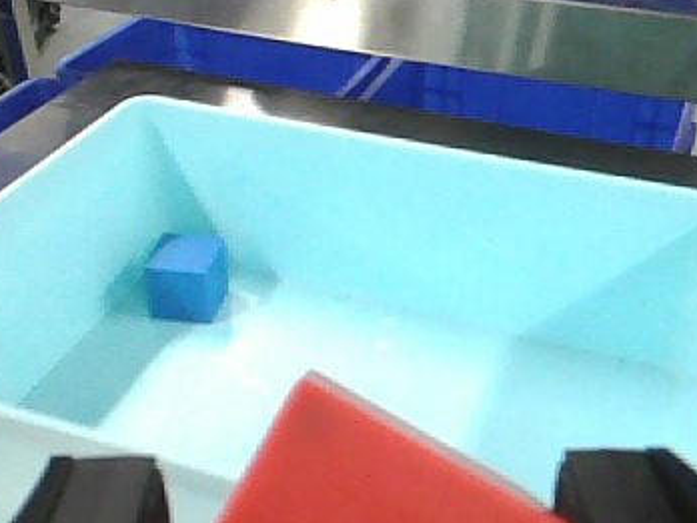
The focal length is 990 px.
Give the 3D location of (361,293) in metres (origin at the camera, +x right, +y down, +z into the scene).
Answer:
(0.007, 0.017, 0.538)

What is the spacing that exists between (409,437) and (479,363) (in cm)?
38.5

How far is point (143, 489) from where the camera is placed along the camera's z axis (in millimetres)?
106

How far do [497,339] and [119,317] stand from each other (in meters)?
0.199

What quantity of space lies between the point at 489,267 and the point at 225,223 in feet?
0.490

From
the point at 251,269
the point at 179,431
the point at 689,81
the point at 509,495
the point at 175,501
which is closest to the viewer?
the point at 509,495

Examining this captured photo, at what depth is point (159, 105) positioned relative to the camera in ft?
1.729

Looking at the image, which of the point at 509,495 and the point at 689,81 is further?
the point at 689,81

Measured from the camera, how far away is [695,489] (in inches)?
4.20

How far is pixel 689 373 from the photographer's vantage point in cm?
42.7

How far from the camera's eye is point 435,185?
48.8 centimetres

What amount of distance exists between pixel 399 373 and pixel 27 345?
179 millimetres

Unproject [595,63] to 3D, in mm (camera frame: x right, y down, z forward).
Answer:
(164, -132, 657)

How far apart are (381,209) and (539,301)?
93 mm

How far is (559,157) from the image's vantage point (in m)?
0.685

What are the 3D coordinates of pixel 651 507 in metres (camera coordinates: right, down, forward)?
(0.031, 0.025, 0.102)

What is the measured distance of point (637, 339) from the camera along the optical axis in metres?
0.490

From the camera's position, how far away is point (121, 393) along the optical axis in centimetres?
47.8

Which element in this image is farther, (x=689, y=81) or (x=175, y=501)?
(x=689, y=81)

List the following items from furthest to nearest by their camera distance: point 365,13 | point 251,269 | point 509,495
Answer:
point 365,13, point 251,269, point 509,495

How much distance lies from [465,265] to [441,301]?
28 mm

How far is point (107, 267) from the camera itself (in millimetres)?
520
